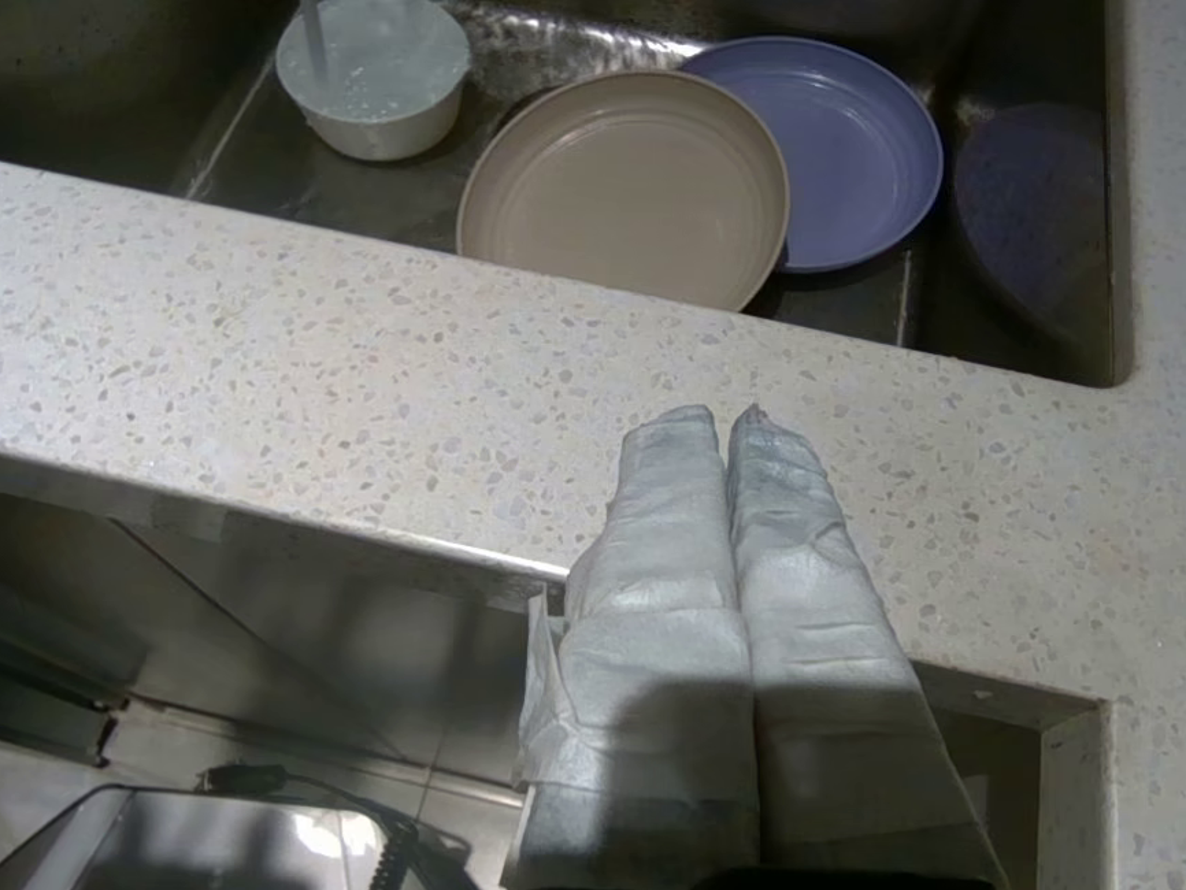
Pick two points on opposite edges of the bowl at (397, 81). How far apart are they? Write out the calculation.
True size ≈ 11.3 cm
Edge pixels: (280, 81), (466, 81)
Size in pixels = 466 - 280 = 186 px
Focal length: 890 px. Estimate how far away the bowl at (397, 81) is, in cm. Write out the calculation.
Depth = focal length * true size / size in pixels = 890 * 11.3 / 186 = 54.1 cm
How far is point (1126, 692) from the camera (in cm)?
22.7
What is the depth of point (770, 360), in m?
0.262
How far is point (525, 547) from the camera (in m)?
0.235
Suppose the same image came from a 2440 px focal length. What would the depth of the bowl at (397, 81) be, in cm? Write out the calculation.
Depth = focal length * true size / size in pixels = 2440 * 11.3 / 186 = 148.2 cm
